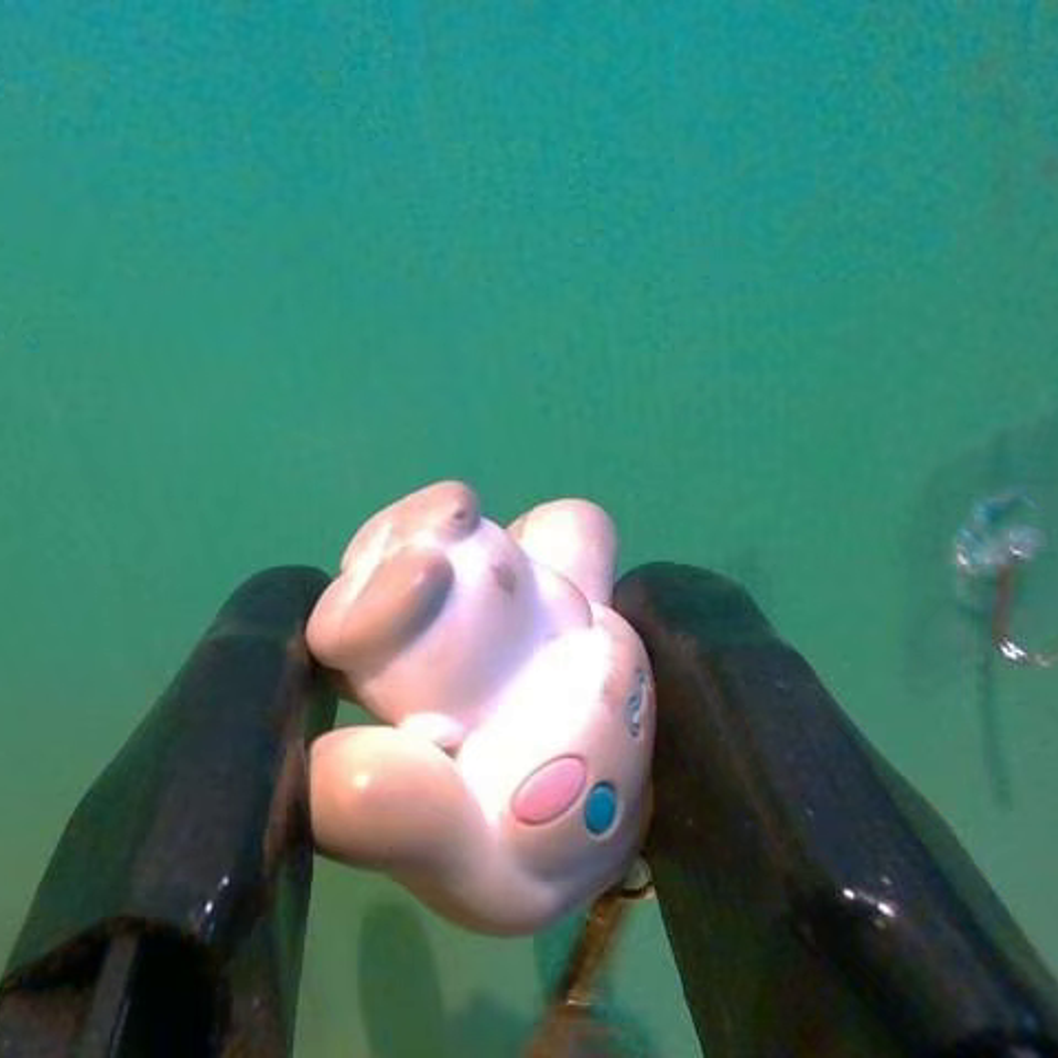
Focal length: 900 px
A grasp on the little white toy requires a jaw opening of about 2.6 centimeters.
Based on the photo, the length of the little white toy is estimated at 3.6 centimeters.
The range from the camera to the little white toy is 7.7 centimeters.
